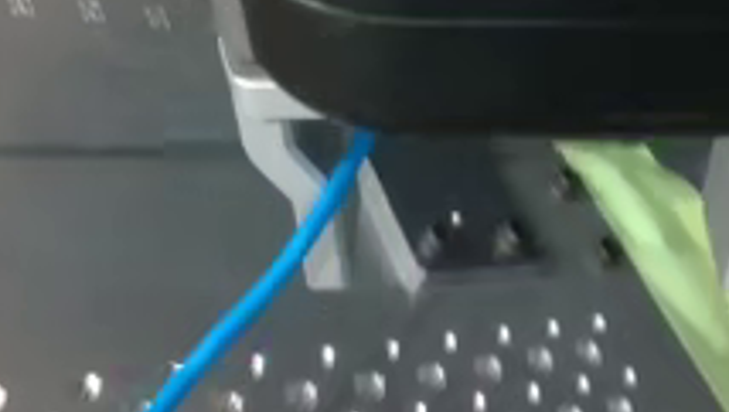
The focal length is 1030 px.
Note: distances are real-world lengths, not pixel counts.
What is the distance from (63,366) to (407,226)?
11.0 centimetres

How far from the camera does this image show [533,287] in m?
0.320

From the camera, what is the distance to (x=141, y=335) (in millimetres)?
252

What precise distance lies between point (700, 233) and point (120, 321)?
0.711 feet

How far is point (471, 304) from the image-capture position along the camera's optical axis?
0.997 ft

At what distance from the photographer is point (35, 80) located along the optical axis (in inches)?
11.47

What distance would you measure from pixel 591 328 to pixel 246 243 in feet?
0.366

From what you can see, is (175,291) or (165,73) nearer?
(175,291)

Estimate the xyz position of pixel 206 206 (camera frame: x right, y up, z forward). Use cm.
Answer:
(-4.3, 0.0, 28.7)

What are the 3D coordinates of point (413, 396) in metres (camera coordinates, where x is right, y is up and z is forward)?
(0.013, -0.050, 0.272)

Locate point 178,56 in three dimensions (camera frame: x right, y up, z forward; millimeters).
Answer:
(-56, 46, 321)

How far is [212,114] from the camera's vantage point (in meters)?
0.311

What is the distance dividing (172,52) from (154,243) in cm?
7.5

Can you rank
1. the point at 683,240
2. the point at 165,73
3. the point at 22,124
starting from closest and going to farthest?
1. the point at 22,124
2. the point at 165,73
3. the point at 683,240

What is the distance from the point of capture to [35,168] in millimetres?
272

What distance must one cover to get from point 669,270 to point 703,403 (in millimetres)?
51

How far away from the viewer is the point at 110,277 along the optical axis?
259 mm

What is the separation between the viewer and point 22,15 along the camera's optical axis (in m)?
0.305

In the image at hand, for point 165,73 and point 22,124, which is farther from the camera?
point 165,73

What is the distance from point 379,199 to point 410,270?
0.026m

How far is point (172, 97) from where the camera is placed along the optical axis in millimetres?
309

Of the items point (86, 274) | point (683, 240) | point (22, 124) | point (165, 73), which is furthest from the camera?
point (683, 240)
